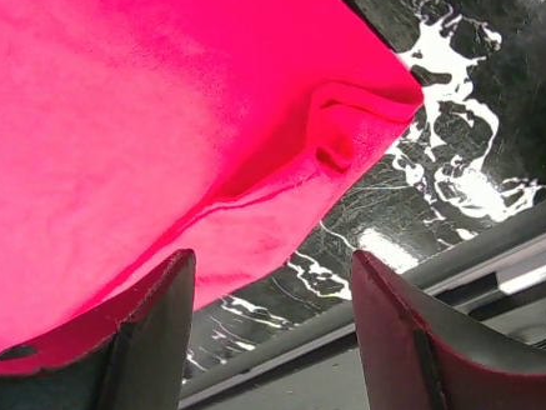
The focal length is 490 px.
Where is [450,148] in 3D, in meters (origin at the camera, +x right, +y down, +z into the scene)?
(0.077, -0.025, 0.212)

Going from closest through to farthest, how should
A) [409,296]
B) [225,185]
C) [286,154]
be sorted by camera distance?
1. [409,296]
2. [286,154]
3. [225,185]

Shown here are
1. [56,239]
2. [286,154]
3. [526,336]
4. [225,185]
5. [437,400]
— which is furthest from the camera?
[56,239]

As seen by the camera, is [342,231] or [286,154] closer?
[286,154]

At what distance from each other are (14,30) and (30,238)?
146 millimetres

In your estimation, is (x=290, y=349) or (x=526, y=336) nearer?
(x=526, y=336)

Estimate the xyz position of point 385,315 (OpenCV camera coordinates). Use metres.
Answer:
(0.025, 0.024, 0.107)

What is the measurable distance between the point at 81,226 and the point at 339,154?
18.4 cm

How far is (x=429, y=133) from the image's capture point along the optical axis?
0.208 metres

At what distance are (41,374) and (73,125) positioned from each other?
0.634 feet

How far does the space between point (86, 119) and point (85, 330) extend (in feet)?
0.534

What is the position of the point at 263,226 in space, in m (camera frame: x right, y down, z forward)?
(-0.005, 0.010, 0.230)

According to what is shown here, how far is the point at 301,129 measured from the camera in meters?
0.207

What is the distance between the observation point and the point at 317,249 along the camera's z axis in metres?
0.273

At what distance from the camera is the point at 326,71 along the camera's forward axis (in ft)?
0.627

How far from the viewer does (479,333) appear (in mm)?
85

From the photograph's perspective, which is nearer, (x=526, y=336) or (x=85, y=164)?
(x=85, y=164)

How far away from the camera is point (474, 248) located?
10.49 inches

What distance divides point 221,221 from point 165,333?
0.134 m

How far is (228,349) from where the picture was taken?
0.372 metres

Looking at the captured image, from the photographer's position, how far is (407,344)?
8.8cm

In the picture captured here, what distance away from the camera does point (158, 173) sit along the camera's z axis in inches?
9.76

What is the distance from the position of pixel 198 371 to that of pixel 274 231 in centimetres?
22.8
